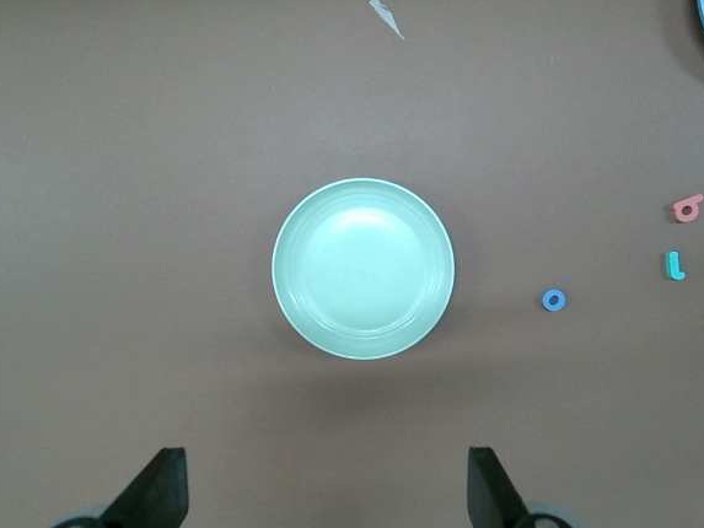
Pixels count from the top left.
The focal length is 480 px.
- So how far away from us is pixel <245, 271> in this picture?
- 21.5 inches.
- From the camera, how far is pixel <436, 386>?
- 21.6 inches.
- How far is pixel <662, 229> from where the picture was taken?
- 20.5 inches.
